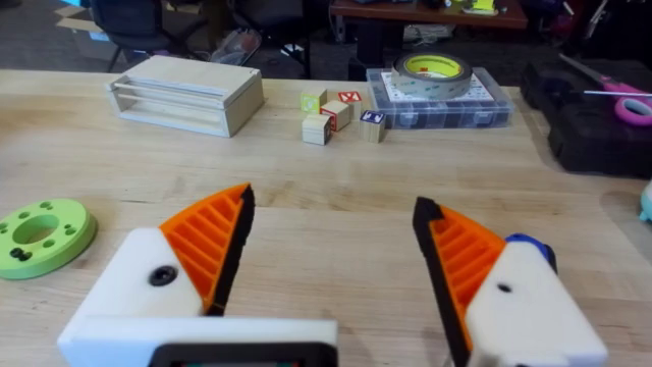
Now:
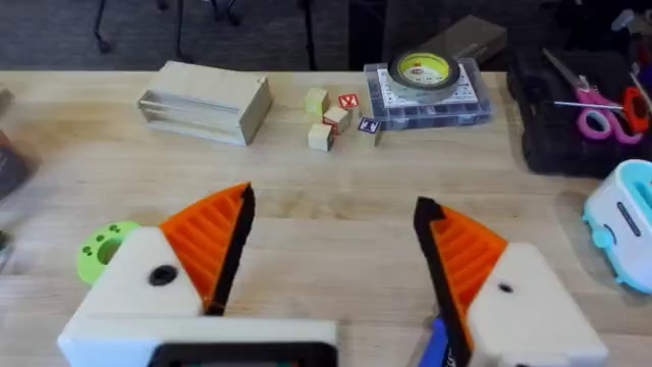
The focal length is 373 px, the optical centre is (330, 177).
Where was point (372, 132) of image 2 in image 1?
[376, 122]
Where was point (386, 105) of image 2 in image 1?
[392, 100]
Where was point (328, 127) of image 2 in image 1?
[326, 118]
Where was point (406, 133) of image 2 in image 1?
[414, 132]
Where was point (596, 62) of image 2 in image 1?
[618, 68]
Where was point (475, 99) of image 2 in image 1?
[490, 98]
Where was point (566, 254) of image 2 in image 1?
[630, 256]
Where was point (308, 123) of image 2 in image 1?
[303, 121]
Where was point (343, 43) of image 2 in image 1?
hidden
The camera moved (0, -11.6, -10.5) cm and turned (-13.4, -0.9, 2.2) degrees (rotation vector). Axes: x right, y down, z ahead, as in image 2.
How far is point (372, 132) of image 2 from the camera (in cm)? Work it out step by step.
In image 1: (376, 122)
Lens distortion: small
With the camera's turn undone = (376, 122) rotated by (13.4, 0.9, -2.2) degrees = (381, 26)
Parallax in y = 26 - 132 = -106 px
Pixels from centre = 26 - 177 = -151 px
Depth = (focal length * move down - pixels from centre * move ahead) / parallax = (373 * (-11.6) - (-151) * (-10.5)) / (-106) = (-4326.8 - 1585.5) / (-106) = -5912.3 / (-106) = 55.8 cm
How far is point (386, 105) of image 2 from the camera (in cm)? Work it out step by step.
In image 1: (392, 100)
Lens distortion: small
With the camera's turn undone = (392, 100) rotated by (13.4, 0.9, -2.2) degrees = (398, -1)
Parallax in y = -1 - 105 = -106 px
Pixels from centre = -1 - 177 = -178 px
Depth = (focal length * move down - pixels from centre * move ahead) / parallax = (373 * (-11.6) - (-178) * (-10.5)) / (-106) = (-4326.8 - 1869) / (-106) = -6195.8 / (-106) = 58.5 cm
